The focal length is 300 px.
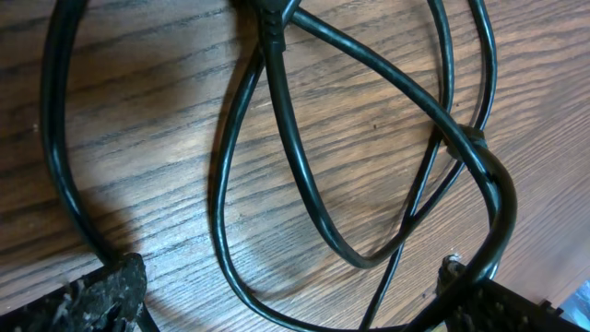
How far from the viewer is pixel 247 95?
9.9 cm

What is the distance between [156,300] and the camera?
0.373 ft

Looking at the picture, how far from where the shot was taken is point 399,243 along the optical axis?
163 millimetres

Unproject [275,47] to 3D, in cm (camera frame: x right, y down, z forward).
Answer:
(-0.6, -3.5, 8.8)

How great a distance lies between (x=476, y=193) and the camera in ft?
0.666

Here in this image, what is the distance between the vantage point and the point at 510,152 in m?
0.206

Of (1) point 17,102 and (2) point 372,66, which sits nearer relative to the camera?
(1) point 17,102

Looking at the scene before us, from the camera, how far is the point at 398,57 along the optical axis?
0.128m

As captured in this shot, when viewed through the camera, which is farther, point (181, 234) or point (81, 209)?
point (181, 234)

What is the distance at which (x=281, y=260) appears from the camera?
13.8cm

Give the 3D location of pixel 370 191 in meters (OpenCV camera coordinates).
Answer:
(0.037, 0.012, 0.150)

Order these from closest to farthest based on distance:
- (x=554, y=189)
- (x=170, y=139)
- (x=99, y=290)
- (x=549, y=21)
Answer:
(x=99, y=290) < (x=170, y=139) < (x=549, y=21) < (x=554, y=189)

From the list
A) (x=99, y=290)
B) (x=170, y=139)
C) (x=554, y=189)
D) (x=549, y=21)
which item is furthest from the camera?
(x=554, y=189)

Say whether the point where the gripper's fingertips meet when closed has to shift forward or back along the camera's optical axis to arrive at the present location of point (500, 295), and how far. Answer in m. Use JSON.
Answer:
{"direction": "back", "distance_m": 0.026}

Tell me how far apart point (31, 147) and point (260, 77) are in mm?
67

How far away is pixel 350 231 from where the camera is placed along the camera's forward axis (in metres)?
0.154

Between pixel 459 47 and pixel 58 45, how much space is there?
157mm

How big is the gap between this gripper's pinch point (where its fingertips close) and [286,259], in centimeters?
4.5

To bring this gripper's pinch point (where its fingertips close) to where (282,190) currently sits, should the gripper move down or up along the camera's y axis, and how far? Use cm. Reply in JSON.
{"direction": "up", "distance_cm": 2.4}

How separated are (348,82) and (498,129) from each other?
0.126 m

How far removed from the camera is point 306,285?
0.501 feet

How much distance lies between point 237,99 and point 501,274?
0.311m

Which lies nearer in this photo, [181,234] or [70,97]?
[70,97]

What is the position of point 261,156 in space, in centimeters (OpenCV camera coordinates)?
(-1.3, -0.4, 11.3)

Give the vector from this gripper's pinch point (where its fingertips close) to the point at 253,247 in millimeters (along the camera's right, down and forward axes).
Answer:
(-17, 1, 32)

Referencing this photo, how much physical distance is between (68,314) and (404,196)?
0.150 m
